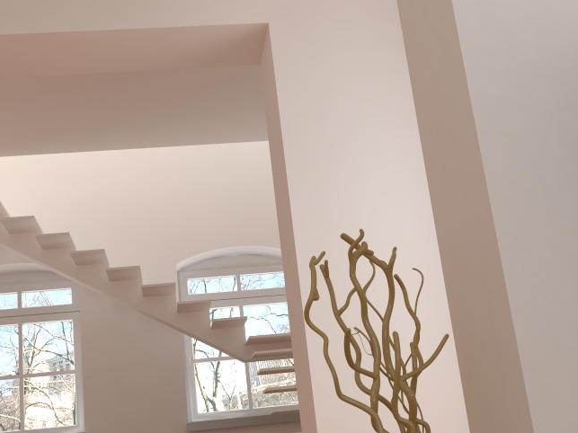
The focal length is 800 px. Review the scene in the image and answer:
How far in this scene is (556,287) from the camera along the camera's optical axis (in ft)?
5.50

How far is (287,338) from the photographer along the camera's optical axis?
279 inches

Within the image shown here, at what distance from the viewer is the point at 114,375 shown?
7683 mm

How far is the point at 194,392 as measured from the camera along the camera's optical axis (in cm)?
807

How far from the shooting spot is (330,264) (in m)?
4.19

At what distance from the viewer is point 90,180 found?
27.0 ft

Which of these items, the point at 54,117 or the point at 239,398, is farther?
the point at 239,398

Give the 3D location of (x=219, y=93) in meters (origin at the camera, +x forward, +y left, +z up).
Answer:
(6.27, 0.55, 0.96)

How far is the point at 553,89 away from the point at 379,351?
0.70 metres

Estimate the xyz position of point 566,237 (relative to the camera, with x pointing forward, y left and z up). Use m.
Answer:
(1.71, -0.58, -0.05)

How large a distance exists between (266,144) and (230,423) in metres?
2.97

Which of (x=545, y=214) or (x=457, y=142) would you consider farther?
(x=457, y=142)

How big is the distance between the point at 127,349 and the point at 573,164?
6.56 m

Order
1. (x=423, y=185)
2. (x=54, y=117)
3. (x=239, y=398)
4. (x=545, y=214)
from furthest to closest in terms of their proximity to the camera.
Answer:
(x=239, y=398) → (x=54, y=117) → (x=423, y=185) → (x=545, y=214)

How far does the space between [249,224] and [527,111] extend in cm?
662

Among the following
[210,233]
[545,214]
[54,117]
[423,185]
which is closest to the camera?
[545,214]

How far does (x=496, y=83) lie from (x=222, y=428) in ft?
21.1

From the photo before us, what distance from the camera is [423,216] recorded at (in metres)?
4.34

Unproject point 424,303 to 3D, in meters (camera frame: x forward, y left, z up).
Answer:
(4.19, -0.71, -0.45)

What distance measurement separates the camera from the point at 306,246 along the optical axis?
13.8 ft

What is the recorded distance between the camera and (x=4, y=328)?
9.70 meters

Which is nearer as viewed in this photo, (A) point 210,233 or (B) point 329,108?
(B) point 329,108

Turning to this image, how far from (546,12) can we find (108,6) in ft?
10.3
